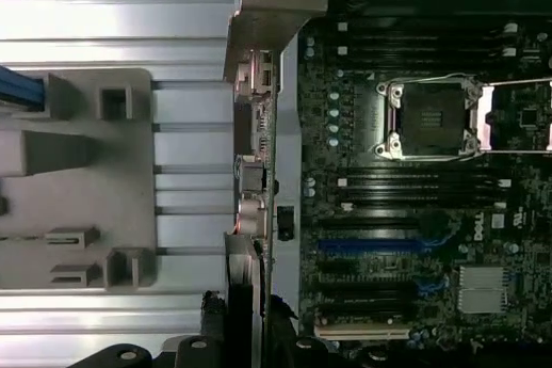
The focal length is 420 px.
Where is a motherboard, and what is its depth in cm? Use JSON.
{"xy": [433, 117], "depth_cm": 37.9}
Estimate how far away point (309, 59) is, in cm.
37.4
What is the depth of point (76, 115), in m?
0.390
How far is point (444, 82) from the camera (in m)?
0.375
